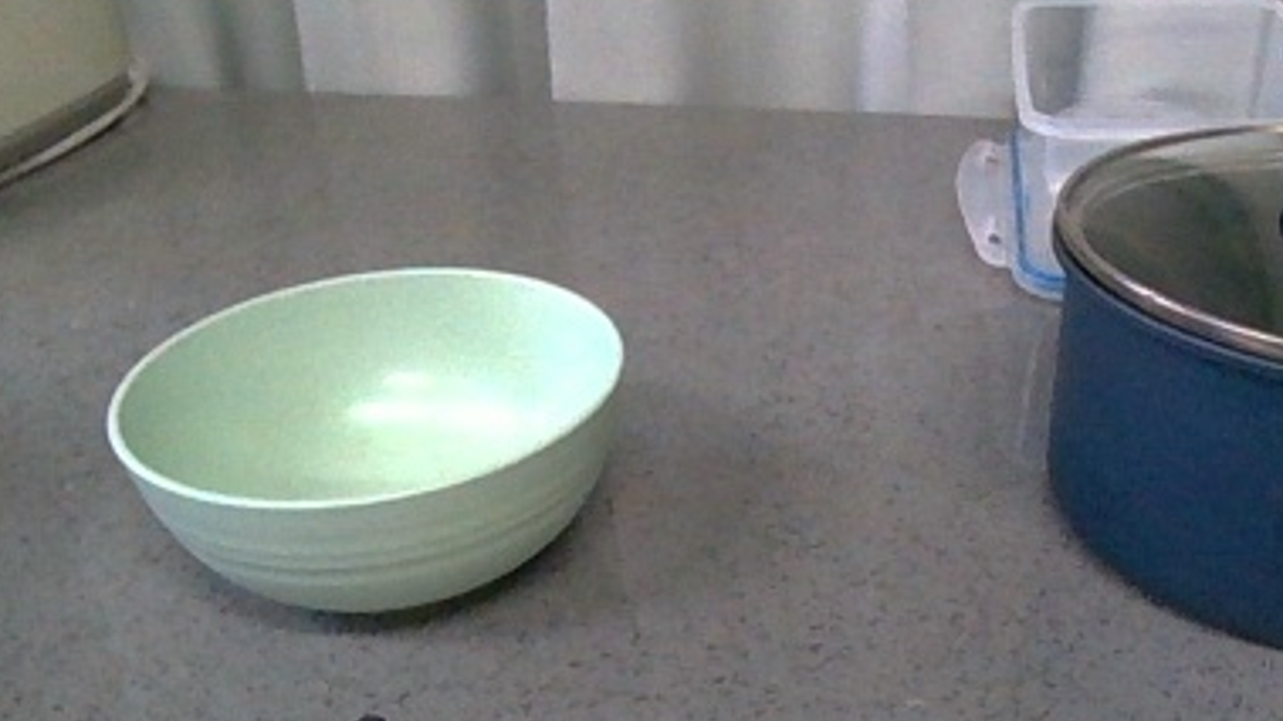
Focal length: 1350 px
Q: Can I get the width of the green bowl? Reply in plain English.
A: About 0.122 m.
